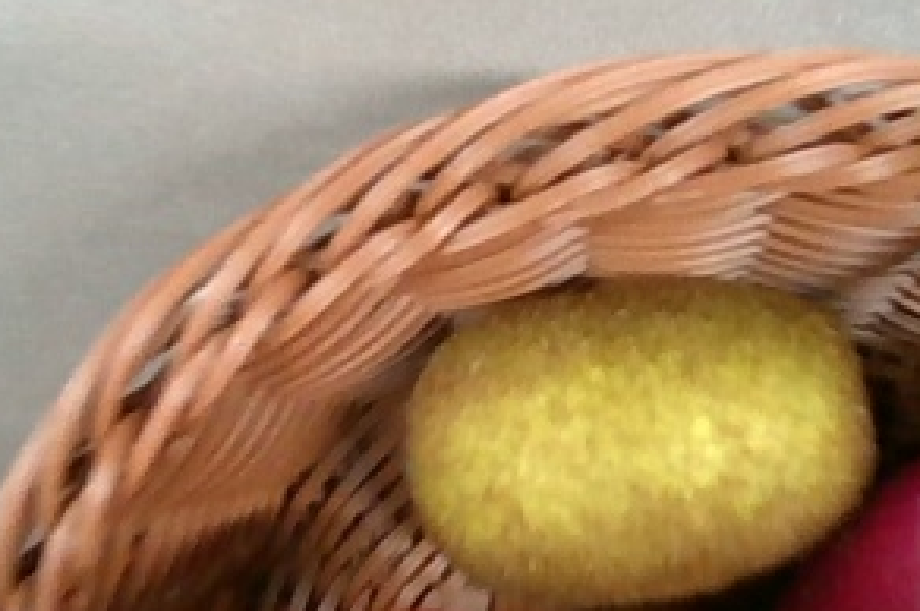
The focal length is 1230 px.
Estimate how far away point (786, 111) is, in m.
0.155
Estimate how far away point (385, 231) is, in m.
0.152
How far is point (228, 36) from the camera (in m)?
0.208
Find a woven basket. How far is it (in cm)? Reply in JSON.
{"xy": [237, 329], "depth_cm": 15.2}
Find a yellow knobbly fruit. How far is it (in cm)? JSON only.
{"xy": [641, 439], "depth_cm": 15.8}
